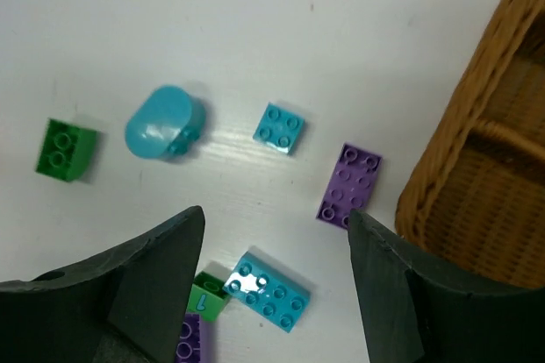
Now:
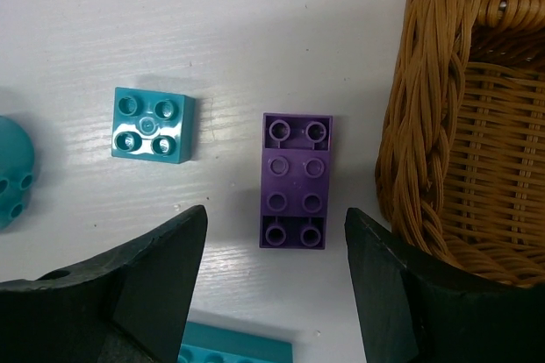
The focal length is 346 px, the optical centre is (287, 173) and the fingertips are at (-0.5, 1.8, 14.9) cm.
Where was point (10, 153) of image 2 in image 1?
[190, 117]
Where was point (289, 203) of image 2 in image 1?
[342, 198]
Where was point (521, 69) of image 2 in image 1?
[506, 166]
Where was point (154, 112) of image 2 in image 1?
[285, 122]
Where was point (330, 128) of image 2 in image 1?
[379, 163]
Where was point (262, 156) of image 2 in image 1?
[335, 166]
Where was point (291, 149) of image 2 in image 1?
[353, 167]
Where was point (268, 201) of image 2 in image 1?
[330, 192]
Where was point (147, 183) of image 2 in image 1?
[263, 160]
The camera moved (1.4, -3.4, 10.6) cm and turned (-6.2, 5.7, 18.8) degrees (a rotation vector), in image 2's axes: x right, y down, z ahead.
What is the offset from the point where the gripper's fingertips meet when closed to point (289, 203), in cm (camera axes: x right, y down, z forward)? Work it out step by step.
In image 1: (342, 198)
Lens distortion: small
With the camera's turn undone = (342, 198) rotated by (6.2, -5.7, -18.8) degrees = (307, 148)
Parallax in y = 148 - 203 = -55 px
Pixels from centre = 148 - 173 = -25 px
Depth = (focal length × move down - pixels from centre × move ahead) / parallax = (346 × (-3.4) - (-25) × 10.6) / (-55) = (-1176.4 - (-265)) / (-55) = -911.4 / (-55) = 16.6 cm
Right of the camera = (x - centre x) × depth / focal length = (289 - 287) × 16.6 / 346 = 0.1 cm
Down from the camera = (y - centre y) × depth / focal length = (203 - 173) × 16.6 / 346 = 1.4 cm
From the fingertips = (right, down, depth) - fingertips = (0.1, 1.4, 16.6) - (-0.5, 1.8, 14.9) = (0.6, -0.4, 1.7) cm
Is that point where the fingertips would close? maybe
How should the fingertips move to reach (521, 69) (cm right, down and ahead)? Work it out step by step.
In image 1: (506, 166)
Lens distortion: small
With the camera's turn undone = (506, 166) rotated by (6.2, -5.7, -18.8) degrees = (445, 68)
Parallax in x = 445 - 521 = -76 px
Pixels from centre = 445 - 287 = 158 px
Depth = (focal length × move right - pixels from centre × move ahead) / parallax = (346 × 1.4 - 158 × 10.6) / (-76) = (484.4 - 1674.8) / (-76) = -1190.4 / (-76) = 15.7 cm
Right of the camera ≈ 10.8 cm
Down from the camera ≈ -4.8 cm
From the fingertips = (right, down, depth) - fingertips = (10.8, -4.8, 15.7) - (-0.5, 1.8, 14.9) = (11.3, -6.6, 0.8) cm
Is that point where the fingertips would close? no
